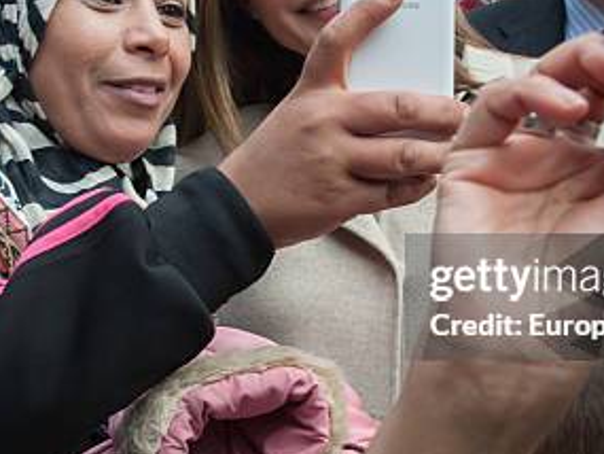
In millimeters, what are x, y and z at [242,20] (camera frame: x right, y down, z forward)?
(-86, -299, 2809)

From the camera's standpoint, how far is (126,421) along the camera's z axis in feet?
6.42

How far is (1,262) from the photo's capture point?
84.1 inches

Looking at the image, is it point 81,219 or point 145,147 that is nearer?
point 81,219

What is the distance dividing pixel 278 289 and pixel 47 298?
66 centimetres

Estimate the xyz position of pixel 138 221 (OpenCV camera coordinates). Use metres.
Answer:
(-0.15, -0.01, 1.85)

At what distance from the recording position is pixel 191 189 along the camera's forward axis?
1.91 m

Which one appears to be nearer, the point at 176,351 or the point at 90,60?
the point at 176,351

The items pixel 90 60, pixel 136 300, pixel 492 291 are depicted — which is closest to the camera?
pixel 492 291

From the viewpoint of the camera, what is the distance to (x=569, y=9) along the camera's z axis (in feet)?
12.0

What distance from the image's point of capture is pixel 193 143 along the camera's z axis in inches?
106

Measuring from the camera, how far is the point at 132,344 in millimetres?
1811

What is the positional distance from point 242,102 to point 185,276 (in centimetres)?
94

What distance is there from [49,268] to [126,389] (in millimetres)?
134

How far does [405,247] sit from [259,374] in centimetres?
64

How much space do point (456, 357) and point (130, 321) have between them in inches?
17.9

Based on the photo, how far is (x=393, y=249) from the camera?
8.41 feet

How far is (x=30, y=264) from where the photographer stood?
1.85 m

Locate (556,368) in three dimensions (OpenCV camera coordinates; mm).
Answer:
(190, 105, 1458)

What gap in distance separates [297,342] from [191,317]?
0.59m

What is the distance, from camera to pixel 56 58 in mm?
2458

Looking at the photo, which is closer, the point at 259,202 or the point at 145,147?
the point at 259,202

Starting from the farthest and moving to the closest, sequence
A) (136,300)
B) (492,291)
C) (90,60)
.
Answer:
1. (90,60)
2. (136,300)
3. (492,291)
